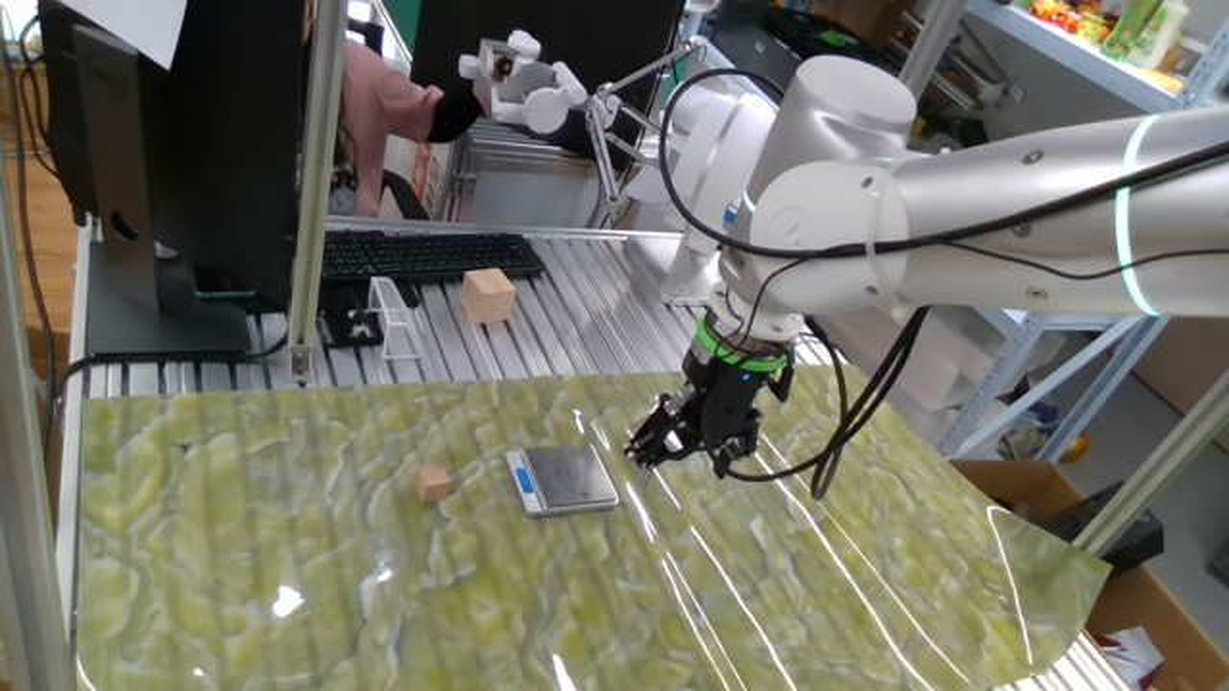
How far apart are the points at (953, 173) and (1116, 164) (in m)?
0.085
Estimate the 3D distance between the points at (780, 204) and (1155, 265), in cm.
21.8
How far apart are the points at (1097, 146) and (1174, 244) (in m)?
0.062
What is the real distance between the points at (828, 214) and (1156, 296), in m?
0.182
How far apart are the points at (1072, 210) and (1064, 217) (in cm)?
0.5
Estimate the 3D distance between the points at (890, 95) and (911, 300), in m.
0.189
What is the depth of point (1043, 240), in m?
0.434
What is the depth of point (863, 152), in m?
0.604
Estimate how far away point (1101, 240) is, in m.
0.414
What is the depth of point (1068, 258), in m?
0.428
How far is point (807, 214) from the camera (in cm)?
54.1
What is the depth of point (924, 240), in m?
0.486
